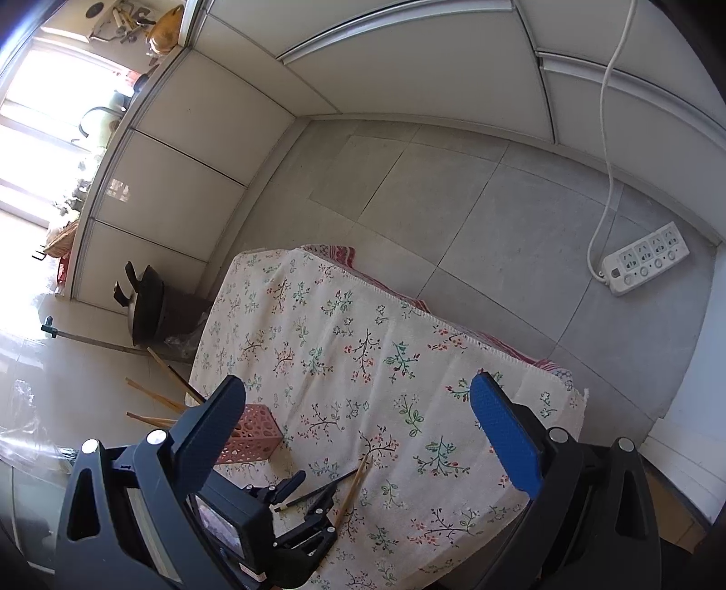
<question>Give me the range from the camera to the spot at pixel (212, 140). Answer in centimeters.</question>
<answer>91.0 cm.</answer>
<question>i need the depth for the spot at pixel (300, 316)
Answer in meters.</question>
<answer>The depth is 0.403 m.</answer>
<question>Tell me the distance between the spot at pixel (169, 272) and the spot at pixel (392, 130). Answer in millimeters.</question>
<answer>It comes to 1111 mm.</answer>
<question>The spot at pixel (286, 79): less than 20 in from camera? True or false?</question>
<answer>False</answer>
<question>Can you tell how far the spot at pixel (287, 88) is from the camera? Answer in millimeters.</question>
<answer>Its depth is about 789 mm.</answer>
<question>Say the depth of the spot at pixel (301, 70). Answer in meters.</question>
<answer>Looks like 0.622 m.</answer>
